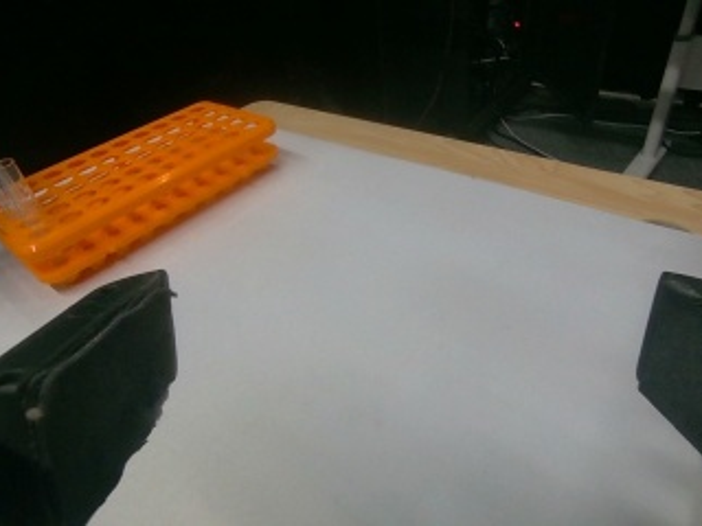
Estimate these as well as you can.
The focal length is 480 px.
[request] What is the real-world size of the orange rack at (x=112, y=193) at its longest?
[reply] Around 23.5 cm, longest side.
